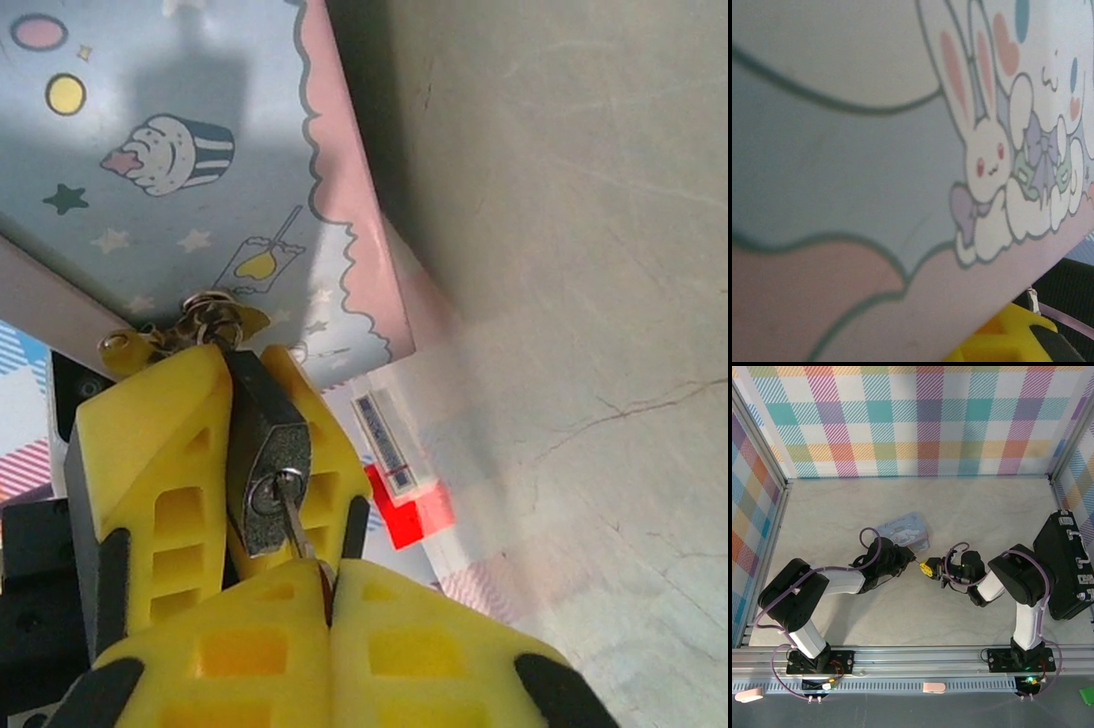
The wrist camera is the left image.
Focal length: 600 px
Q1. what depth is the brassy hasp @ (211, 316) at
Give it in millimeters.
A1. About 139 millimeters.

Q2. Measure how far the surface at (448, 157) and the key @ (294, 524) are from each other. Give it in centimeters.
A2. About 9.0 centimeters.

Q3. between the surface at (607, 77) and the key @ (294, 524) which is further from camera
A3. The key @ (294, 524).

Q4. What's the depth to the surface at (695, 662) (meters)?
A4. About 0.132 meters.

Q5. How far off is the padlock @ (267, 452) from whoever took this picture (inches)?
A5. About 4.3 inches.

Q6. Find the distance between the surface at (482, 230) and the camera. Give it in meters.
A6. About 0.141 meters.

